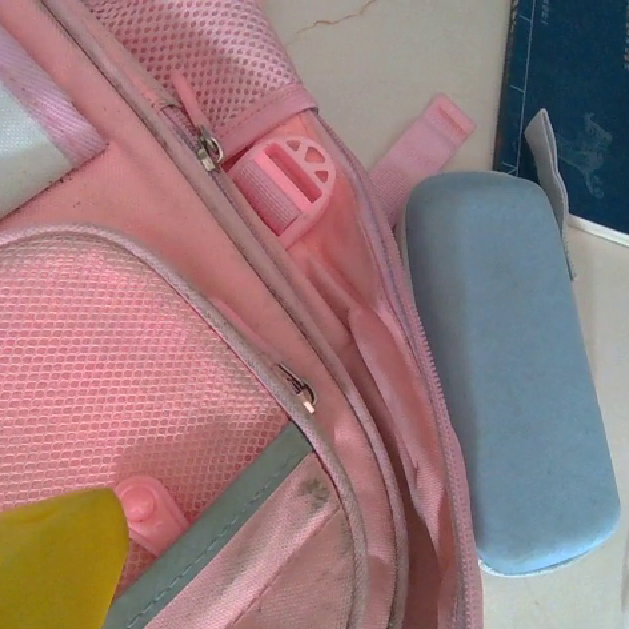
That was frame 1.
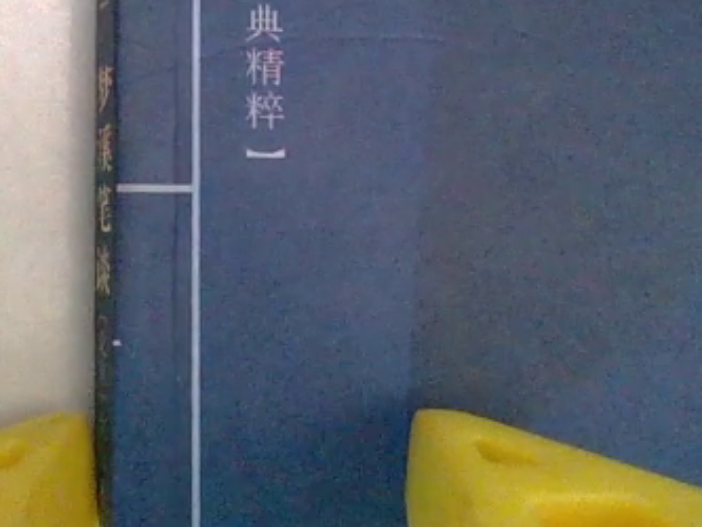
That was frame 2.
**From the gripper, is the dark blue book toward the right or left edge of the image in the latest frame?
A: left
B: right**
B: right

